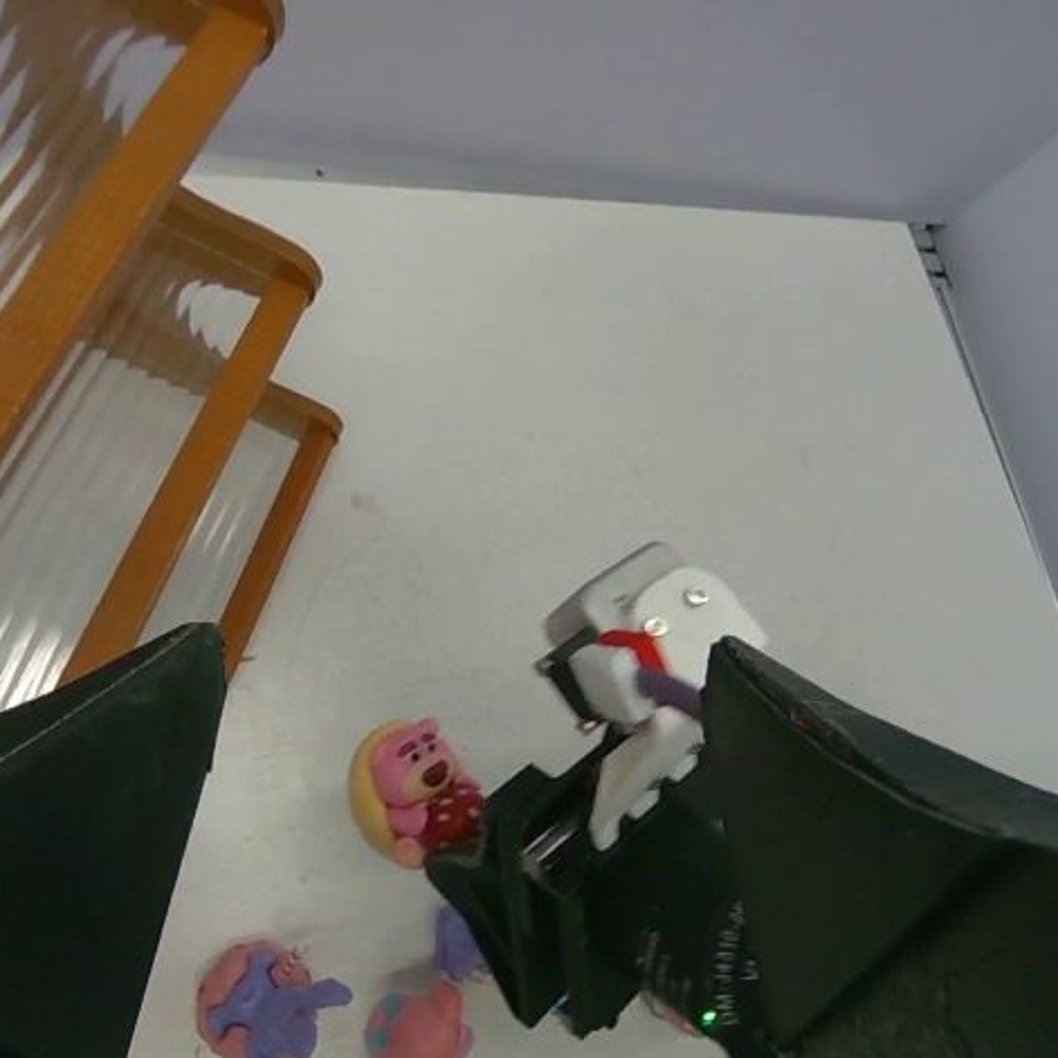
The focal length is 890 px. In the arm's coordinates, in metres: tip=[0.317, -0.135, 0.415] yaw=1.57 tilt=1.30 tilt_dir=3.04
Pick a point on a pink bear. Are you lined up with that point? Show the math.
Pink bear: at (416, 1034)
Going straight down, the gripper lands at: (233, 830)
Gap right in the picture: about 0.100 m
Gap up in the picture: about -0.101 m
Picture right, in the arm's axes = (cos(yaw), sin(yaw)) = (cos(1.57), sin(1.57)) = (0.001, 1.000)
Picture up, in the arm's axes = (-sin(yaw), cos(yaw)) = (-1.000, 0.001)
Move = gap right * picture right + gap up * picture up = 0.100 * (0.001, 1.000) + (-0.101) * (-1.000, 0.001) = (0.101, 0.100) m
New position = tip + move = (0.317, -0.135) + (0.101, 0.100) = (0.418, -0.035) m
Length of the move = sqrt(0.101^2 + 0.100^2) = 0.142 m
Lined up (within 0.02 m)? 0.142 >= 0.02, so no
